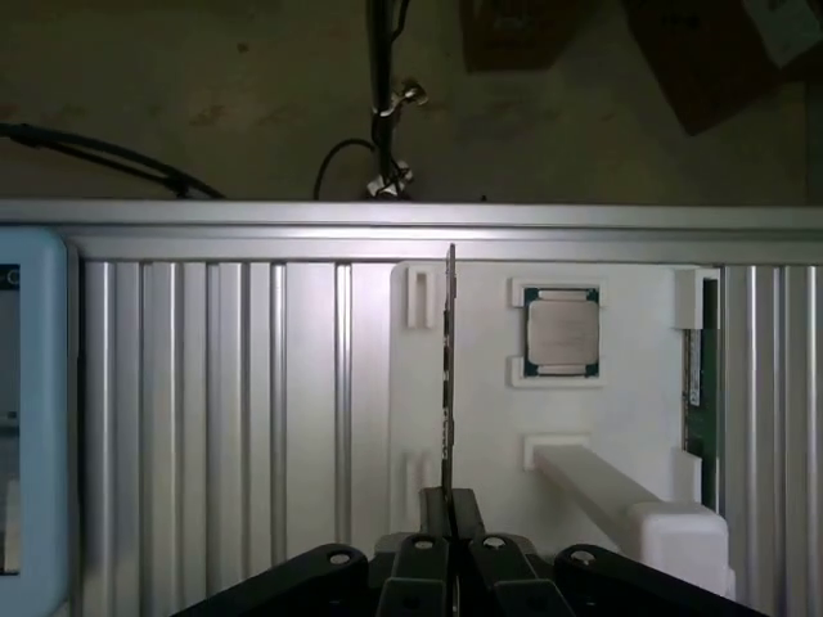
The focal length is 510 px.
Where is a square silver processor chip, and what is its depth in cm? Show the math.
Pixel: (561, 315)
Edge pixels: (562, 289), (562, 375)
Span in the image = 375 − 289 = 86 px
Actual span ≈ 4.9 cm
Distance from the camera = focal length × actual span / span in the image = 510 × 4.9 / 86 = 29.1 cm
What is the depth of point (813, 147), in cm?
119.4
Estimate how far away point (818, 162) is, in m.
1.178
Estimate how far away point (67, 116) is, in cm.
112.0
